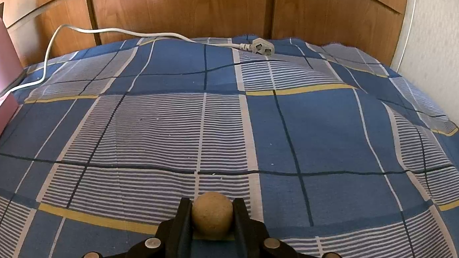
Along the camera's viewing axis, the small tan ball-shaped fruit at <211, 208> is 10.4 centimetres out.
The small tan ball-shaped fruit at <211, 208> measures 2.2 centimetres across.
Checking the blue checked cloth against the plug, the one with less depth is the blue checked cloth.
